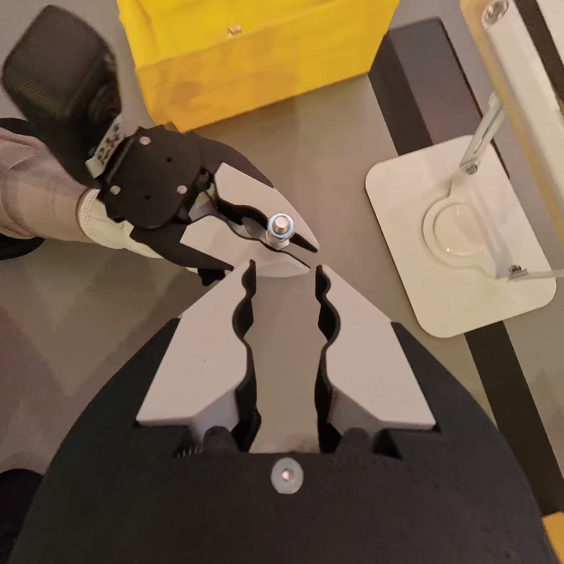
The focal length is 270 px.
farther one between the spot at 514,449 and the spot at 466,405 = The spot at 514,449
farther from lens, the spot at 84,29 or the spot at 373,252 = The spot at 373,252
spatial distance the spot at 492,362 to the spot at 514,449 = 9.5 cm
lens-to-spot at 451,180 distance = 33.2 cm
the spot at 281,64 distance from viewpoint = 30.9 cm
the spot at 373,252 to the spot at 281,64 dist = 23.7 cm
